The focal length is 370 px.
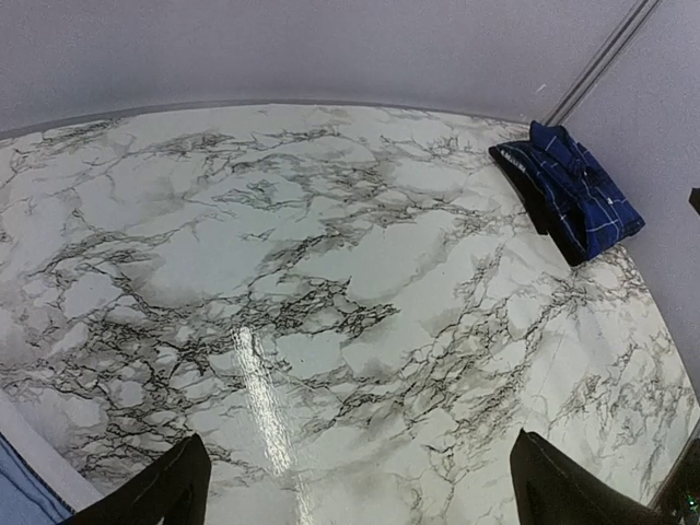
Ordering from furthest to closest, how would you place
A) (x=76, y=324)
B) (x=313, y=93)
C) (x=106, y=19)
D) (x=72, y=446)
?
(x=313, y=93) → (x=106, y=19) → (x=76, y=324) → (x=72, y=446)

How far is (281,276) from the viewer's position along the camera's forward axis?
33.8cm

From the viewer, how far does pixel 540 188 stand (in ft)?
1.630

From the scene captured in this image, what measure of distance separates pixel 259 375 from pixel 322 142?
30.0cm

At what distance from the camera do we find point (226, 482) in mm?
234

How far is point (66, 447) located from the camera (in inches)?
7.87

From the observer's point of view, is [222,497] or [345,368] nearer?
[222,497]

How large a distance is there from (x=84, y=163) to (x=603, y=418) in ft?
2.280

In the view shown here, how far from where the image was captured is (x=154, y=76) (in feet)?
1.234

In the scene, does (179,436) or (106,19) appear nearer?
(179,436)

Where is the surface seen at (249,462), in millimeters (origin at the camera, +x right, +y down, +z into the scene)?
(-82, 147, 249)

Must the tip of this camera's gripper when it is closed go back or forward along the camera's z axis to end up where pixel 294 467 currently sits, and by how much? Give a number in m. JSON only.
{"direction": "forward", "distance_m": 0.164}

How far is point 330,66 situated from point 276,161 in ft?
0.603

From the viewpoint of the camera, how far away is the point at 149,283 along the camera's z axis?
0.956 feet

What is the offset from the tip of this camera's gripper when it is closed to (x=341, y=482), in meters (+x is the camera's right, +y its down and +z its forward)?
(-0.013, 0.117, 0.168)

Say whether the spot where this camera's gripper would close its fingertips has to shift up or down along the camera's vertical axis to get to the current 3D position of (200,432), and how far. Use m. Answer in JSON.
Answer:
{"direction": "down", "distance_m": 0.072}

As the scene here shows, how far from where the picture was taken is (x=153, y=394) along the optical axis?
0.815ft

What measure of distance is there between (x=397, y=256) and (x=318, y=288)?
98 millimetres

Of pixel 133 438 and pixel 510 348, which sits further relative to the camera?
pixel 510 348

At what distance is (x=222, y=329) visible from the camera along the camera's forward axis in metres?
0.295

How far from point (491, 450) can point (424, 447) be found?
7.5 cm

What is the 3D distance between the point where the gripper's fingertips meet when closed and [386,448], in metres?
0.219

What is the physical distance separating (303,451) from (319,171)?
30.3 centimetres

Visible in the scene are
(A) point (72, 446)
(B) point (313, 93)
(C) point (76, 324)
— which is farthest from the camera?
(B) point (313, 93)

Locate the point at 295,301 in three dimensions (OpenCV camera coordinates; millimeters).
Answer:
(-55, 28, 330)

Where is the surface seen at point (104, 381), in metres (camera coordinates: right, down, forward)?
(-0.201, 0.089, 0.238)

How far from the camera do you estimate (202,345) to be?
0.283 m
